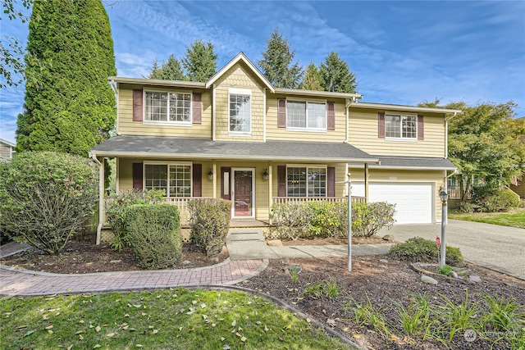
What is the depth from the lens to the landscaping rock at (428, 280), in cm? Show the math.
Edges: (420, 277), (437, 283)
True size across the line of sight: about 34.3 cm
Size in pixels = sqrt((437 - 420)^2 + (283 - 277)^2) = 18 px
Focal length: about 240 px
Depth = focal length * true size / size in pixels = 240 * 34.3 / 18 = 457.3 cm
